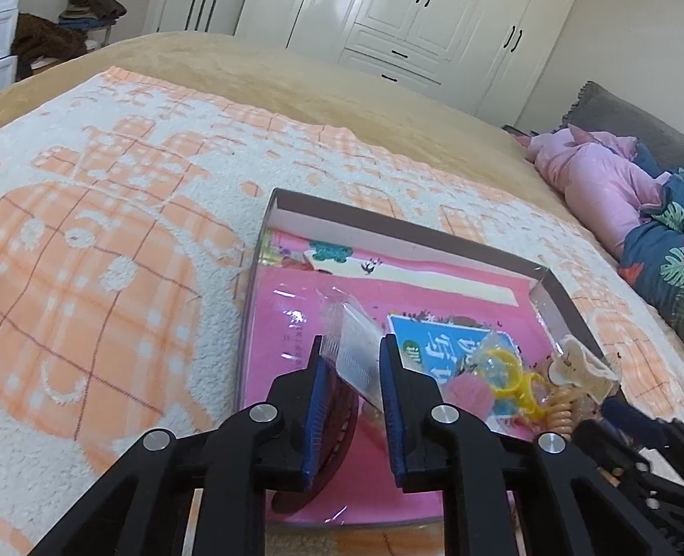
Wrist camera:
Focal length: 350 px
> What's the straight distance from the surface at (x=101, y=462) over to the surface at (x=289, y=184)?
29.5 cm
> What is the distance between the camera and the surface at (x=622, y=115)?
131.8 cm
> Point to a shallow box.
(x=400, y=234)
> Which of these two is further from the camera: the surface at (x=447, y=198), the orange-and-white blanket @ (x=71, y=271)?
The surface at (x=447, y=198)
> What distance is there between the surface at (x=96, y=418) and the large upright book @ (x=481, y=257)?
This photo doesn't show any large upright book.
